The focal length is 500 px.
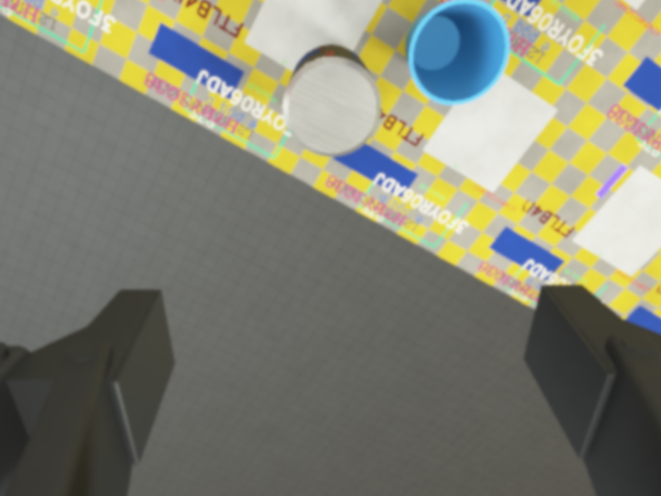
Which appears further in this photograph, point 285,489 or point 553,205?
point 285,489

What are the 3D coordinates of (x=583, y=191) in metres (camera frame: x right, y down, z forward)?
(0.261, -0.058, 0.520)

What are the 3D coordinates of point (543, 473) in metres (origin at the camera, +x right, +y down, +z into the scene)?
(0.885, 0.939, 2.095)

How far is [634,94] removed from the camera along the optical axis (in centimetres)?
47.6

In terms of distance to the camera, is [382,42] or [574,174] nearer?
[382,42]

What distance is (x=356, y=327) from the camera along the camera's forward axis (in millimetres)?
1747

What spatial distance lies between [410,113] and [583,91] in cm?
16.2

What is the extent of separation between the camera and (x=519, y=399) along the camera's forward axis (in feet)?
6.258

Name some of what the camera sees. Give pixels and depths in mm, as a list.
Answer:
- can (331, 101): 368 mm
- cup (457, 50): 452 mm

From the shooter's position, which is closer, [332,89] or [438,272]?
[332,89]

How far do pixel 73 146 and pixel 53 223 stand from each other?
10.81 inches

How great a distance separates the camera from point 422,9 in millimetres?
440

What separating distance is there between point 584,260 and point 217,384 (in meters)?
1.561

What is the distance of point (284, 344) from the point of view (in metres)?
1.777

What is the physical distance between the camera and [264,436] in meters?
1.984

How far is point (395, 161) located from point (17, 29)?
1295mm

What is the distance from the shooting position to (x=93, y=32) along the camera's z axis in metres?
0.444

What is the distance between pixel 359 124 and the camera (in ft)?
1.232
